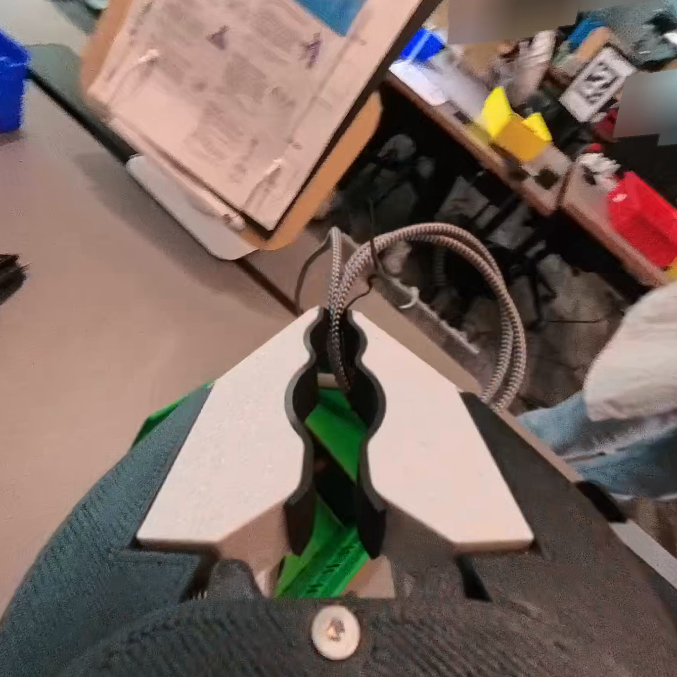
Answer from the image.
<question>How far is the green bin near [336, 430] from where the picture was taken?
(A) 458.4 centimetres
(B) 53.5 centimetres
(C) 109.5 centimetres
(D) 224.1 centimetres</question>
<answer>(B)</answer>
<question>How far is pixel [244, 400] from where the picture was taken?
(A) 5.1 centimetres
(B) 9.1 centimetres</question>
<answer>(B)</answer>
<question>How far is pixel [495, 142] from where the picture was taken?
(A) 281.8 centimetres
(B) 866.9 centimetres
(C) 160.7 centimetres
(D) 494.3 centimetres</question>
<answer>(C)</answer>
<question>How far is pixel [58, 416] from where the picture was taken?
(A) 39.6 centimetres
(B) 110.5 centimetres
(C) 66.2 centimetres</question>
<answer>(A)</answer>
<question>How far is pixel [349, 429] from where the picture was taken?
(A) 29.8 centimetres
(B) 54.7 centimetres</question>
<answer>(B)</answer>
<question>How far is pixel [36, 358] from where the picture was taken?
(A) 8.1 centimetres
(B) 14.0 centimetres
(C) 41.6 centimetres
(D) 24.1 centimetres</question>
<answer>(C)</answer>
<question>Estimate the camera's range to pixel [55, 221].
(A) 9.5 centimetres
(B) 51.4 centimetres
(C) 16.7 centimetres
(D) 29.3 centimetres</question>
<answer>(B)</answer>
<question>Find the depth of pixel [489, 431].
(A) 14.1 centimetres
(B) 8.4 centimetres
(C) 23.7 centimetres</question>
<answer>(B)</answer>
